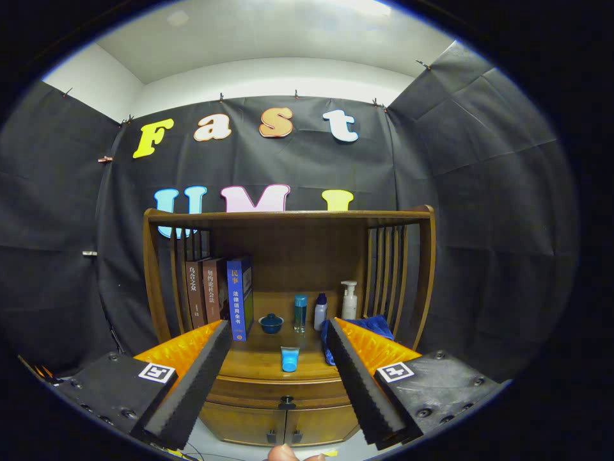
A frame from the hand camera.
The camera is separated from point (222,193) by 103.1 cm.
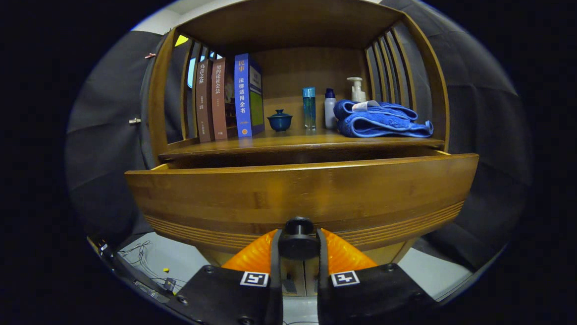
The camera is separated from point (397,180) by 12.6 cm.
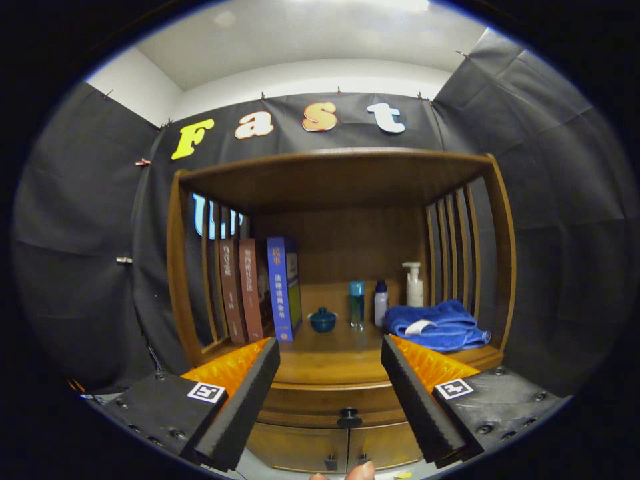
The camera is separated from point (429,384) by 6.8 cm.
